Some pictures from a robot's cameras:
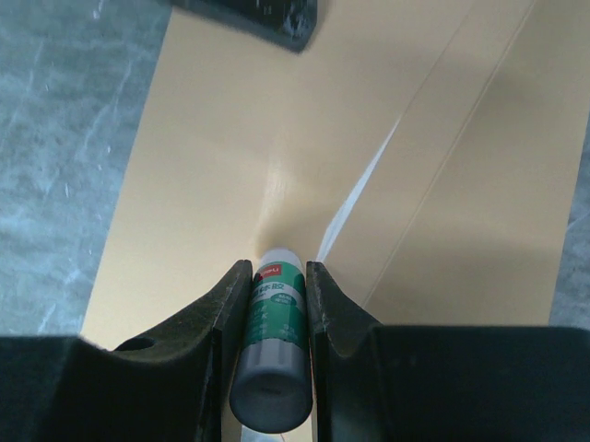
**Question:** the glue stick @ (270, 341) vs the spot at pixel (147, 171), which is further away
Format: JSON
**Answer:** {"estimate": "spot at pixel (147, 171)"}

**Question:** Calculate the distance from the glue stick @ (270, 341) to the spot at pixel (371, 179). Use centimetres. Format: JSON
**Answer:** {"estimate_cm": 7.7}

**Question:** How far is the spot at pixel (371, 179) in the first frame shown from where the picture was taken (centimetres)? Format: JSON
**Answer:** {"estimate_cm": 15.1}

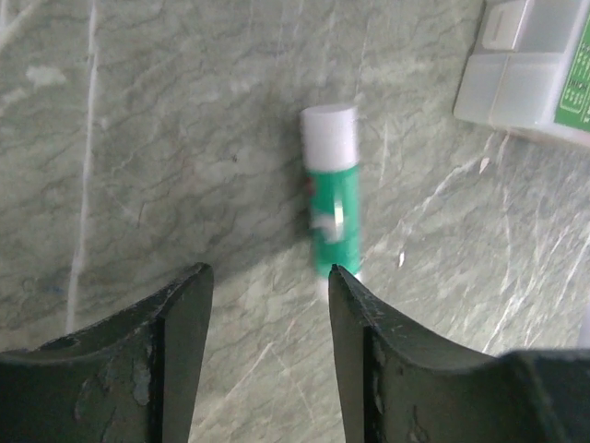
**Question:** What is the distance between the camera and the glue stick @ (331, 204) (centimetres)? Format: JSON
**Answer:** {"estimate_cm": 15.7}

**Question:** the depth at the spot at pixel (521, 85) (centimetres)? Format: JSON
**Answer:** {"estimate_cm": 17.4}

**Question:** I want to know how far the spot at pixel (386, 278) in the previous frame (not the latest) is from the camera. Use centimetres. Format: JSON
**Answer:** {"estimate_cm": 16.3}

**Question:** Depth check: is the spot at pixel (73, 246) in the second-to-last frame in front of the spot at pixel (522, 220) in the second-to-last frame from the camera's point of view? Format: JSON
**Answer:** {"estimate": false}

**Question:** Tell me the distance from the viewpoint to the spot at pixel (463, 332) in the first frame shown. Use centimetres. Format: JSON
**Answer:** {"estimate_cm": 3.4}

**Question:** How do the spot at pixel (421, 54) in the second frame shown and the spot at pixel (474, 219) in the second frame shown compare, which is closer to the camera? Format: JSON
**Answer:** {"estimate": "spot at pixel (421, 54) in the second frame shown"}

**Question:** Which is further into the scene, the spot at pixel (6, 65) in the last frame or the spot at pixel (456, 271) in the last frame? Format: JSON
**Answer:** {"estimate": "spot at pixel (456, 271) in the last frame"}

